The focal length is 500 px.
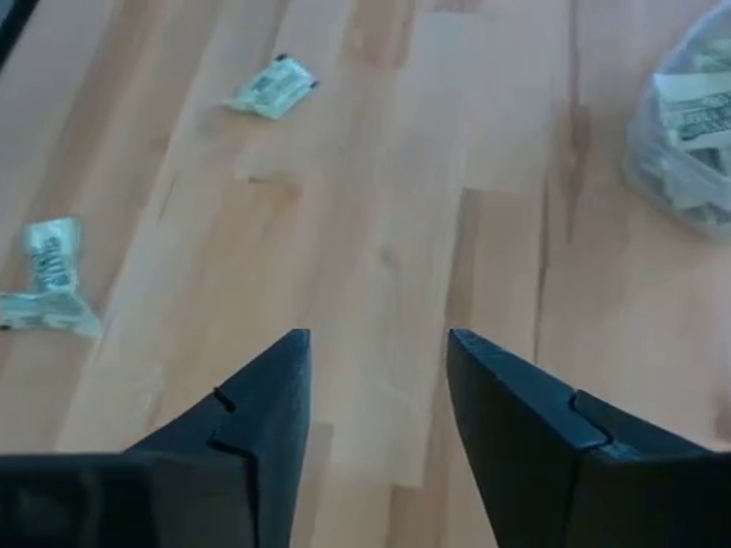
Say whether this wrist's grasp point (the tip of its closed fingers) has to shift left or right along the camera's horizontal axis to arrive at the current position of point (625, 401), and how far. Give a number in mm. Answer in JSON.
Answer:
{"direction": "right", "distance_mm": 112}

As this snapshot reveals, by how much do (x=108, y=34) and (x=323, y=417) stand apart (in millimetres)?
298

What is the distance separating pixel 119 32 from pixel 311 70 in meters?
0.143

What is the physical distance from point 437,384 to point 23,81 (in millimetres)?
331

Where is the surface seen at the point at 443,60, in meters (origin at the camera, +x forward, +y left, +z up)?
(0.306, -0.048, 0.131)

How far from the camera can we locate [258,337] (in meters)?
0.249

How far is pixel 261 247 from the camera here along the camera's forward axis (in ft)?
0.876

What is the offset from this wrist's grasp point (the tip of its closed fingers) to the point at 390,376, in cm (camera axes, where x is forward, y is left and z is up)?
(12.9, -0.6, -3.1)

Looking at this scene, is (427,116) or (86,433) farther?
(427,116)

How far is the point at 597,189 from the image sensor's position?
0.881 feet

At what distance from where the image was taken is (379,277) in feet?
0.843

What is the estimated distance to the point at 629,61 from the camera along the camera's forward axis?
0.297 meters

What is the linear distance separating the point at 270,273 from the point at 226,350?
0.046m

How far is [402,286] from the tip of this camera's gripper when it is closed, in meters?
0.146

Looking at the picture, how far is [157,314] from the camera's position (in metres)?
0.256

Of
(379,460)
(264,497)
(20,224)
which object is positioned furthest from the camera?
(20,224)

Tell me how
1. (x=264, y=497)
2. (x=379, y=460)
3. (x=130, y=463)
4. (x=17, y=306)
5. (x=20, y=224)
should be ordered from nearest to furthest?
1. (x=130, y=463)
2. (x=264, y=497)
3. (x=379, y=460)
4. (x=17, y=306)
5. (x=20, y=224)

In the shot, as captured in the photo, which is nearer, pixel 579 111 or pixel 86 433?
pixel 86 433

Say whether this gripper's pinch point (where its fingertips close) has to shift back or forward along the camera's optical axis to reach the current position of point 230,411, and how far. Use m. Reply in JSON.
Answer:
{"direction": "back", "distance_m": 0.042}

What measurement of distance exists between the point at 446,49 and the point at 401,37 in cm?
3.0

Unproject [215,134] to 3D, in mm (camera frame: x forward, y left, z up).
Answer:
(296, 91, 84)

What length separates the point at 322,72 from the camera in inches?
12.13

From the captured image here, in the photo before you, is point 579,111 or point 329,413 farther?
point 579,111

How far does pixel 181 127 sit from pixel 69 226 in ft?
0.289

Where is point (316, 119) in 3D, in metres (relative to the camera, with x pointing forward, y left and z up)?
(0.296, 0.030, 0.092)

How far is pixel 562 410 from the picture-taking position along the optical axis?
72 mm

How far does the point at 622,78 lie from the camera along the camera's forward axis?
0.963ft
